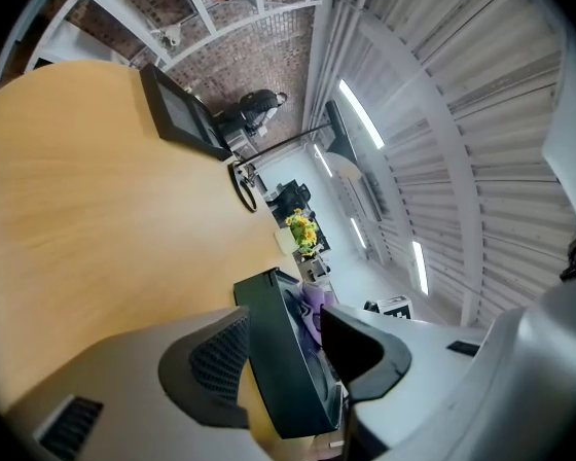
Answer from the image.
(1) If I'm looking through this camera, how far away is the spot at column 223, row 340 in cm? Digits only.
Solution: 7.5
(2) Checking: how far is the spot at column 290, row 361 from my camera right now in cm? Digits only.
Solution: 16.3
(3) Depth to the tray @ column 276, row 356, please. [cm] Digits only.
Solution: 17.1
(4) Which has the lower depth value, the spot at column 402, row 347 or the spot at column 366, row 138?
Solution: spot at column 402, row 347
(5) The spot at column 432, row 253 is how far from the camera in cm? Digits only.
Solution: 255.5
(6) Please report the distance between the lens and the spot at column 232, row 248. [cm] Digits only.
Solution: 31.7
